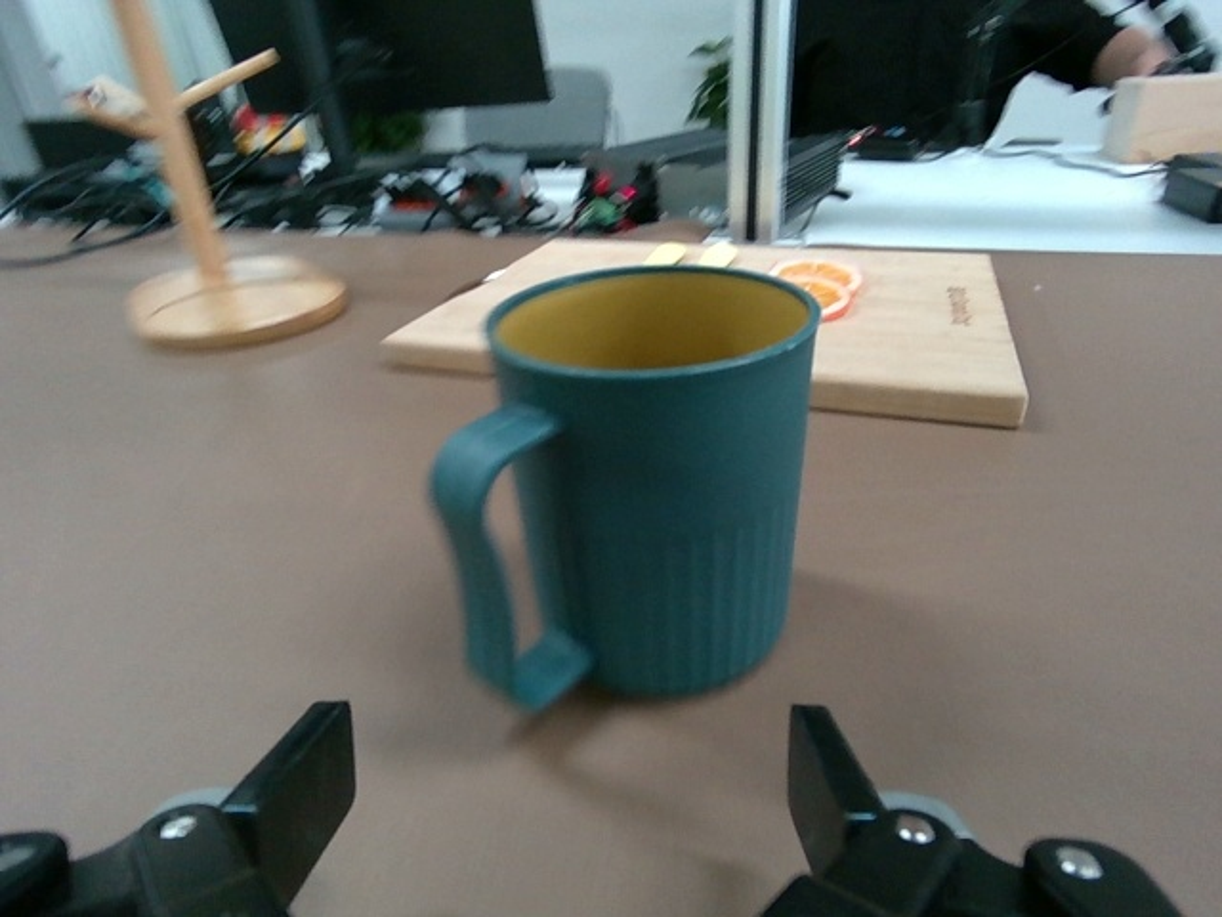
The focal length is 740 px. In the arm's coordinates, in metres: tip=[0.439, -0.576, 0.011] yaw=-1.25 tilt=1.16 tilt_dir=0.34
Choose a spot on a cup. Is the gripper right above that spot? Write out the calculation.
Cup: pixel (661, 501)
Where the gripper would land: (577, 798)
Error right in the picture ≈ 0.023 m
Error up in the picture ≈ 0.024 m
Picture right, in the arm's axes = (cos(yaw), sin(yaw)) = (cos(-1.25), sin(-1.25)) = (0.315, -0.949)
Picture up, in the arm's axes = (-sin(yaw), cos(yaw)) = (0.949, 0.315)
Move = error right × picture right + error up × picture up = 0.023 × (0.315, -0.949) + 0.024 × (0.949, 0.315) = (0.030, -0.014) m
New position = tip + move = (0.439, -0.576) + (0.030, -0.014) = (0.469, -0.590) m
Distance to move = √(0.030² + (-0.014)²) = 0.033 m
Lined up (within 0.02 m)? 0.033 ≥ 0.02, so no
